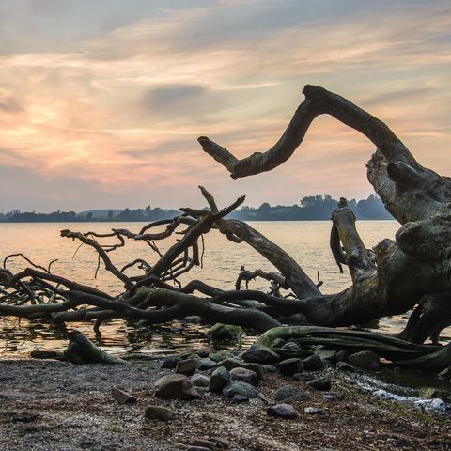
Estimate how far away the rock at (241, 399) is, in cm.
606.6
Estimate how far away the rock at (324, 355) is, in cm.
879.7
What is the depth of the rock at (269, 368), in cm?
787.5
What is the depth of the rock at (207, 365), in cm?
779.3
